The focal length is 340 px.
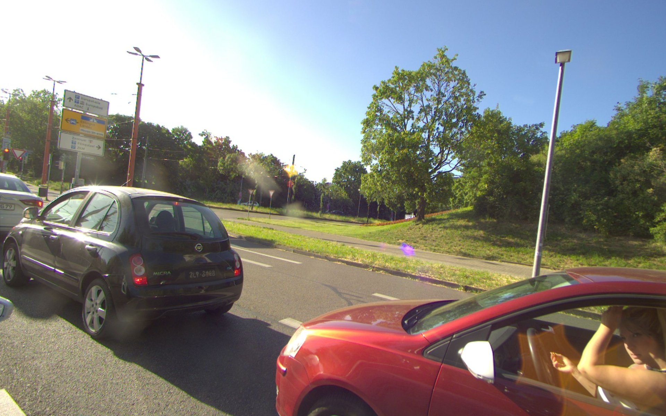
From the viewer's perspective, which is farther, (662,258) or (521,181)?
(521,181)

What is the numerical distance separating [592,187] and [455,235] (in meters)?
7.21

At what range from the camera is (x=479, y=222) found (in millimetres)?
21168

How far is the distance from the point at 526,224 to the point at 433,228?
5.32 metres

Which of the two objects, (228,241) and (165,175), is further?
(165,175)

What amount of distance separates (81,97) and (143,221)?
2169cm

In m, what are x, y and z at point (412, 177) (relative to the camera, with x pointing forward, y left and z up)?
(22.08, -5.02, 2.48)

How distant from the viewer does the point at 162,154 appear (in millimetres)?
63705

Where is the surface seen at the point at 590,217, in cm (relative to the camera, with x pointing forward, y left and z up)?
(1692, -1268, -2)

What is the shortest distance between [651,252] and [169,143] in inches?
2684

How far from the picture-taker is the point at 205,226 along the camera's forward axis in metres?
4.17

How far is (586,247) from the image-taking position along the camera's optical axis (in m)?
15.9

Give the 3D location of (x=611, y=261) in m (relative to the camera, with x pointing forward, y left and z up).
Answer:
(14.31, -11.60, -1.78)

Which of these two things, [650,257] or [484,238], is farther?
[484,238]

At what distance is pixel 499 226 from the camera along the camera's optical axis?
19985mm

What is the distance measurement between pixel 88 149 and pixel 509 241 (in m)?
24.4

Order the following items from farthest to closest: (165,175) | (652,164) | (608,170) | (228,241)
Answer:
(165,175), (608,170), (652,164), (228,241)

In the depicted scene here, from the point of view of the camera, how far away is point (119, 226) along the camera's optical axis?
357cm

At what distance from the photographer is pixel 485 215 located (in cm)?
2215

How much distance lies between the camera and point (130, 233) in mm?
3458

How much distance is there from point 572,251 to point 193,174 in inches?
2786

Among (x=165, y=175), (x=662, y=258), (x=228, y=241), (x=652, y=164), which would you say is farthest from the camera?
(x=165, y=175)

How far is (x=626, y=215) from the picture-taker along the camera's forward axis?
656 inches
